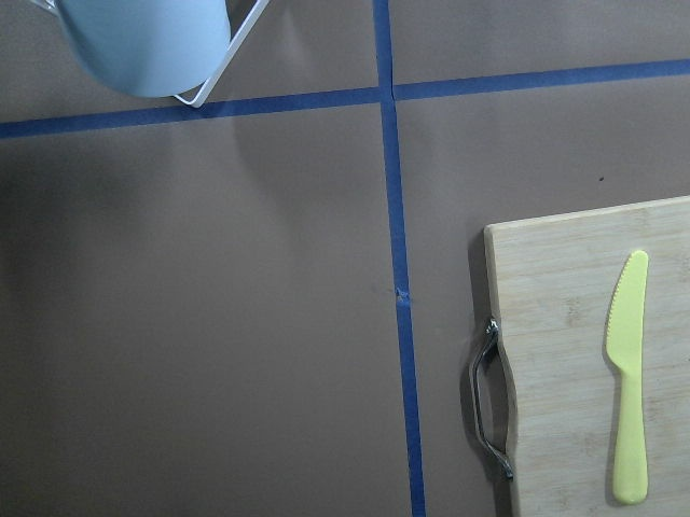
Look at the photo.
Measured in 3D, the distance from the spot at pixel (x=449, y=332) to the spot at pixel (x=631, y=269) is 0.12 meters.
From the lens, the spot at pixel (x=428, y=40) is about 0.31 meters away.
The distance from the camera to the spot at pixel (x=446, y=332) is 0.34 meters.
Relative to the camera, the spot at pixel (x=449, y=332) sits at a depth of 0.34 meters.
